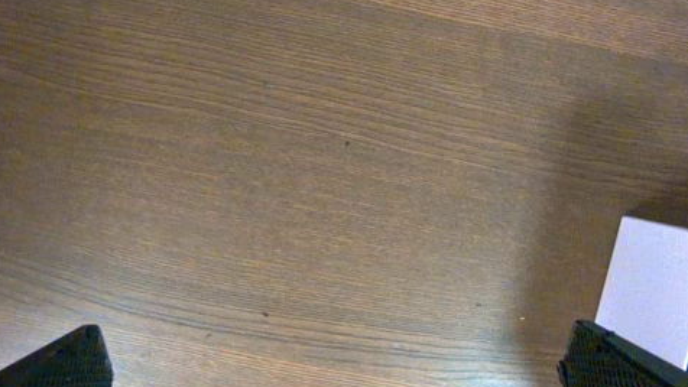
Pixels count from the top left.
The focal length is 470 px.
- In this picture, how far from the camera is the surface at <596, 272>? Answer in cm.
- approximately 36.4cm
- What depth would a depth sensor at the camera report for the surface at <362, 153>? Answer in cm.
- approximately 35.4cm
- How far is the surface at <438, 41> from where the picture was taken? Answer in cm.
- approximately 34.8cm
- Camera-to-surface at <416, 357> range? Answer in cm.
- approximately 36.8cm
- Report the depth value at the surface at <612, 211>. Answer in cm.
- approximately 36.1cm
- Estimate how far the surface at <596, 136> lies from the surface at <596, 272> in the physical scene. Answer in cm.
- approximately 10.5cm
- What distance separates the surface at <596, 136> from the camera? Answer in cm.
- approximately 35.6cm
